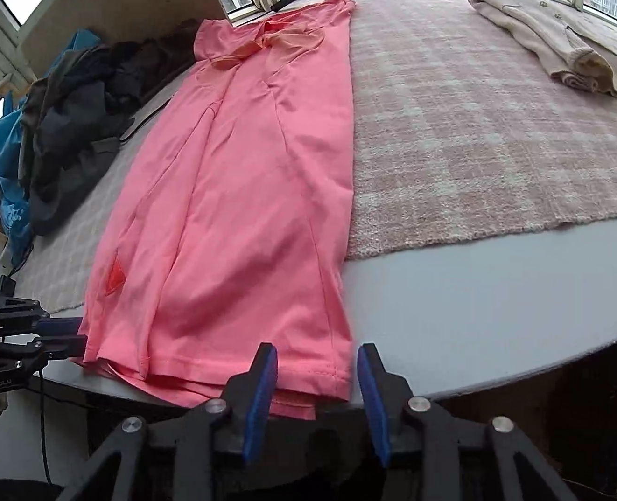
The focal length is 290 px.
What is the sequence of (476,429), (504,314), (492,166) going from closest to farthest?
(476,429), (504,314), (492,166)

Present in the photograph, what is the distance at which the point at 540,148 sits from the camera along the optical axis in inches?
5.31

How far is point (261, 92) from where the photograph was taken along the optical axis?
22.7 centimetres

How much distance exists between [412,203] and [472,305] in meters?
0.061

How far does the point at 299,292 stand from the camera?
132 mm

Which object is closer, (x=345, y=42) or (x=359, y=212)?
(x=359, y=212)

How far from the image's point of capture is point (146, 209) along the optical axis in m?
0.197

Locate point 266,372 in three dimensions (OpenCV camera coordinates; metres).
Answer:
(-0.015, 0.042, 0.092)

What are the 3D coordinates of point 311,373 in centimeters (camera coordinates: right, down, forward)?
(0.1, 5.0, 11.0)

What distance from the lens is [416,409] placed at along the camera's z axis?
0.066 metres

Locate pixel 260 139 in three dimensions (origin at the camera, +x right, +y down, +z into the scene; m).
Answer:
(-0.034, -0.078, 0.188)

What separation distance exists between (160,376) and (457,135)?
230 millimetres

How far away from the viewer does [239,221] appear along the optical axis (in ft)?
0.511

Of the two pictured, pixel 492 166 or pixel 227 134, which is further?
pixel 227 134

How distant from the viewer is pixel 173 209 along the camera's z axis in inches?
7.18

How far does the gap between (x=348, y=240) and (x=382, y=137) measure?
79 millimetres

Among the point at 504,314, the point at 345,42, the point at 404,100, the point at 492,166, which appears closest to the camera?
the point at 504,314

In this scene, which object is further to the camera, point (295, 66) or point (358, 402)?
point (295, 66)

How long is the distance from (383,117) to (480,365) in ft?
0.540

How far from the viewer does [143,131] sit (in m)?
0.328

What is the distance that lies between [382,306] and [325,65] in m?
0.223

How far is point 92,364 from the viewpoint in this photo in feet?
0.527

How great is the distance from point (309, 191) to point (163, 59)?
50.4cm
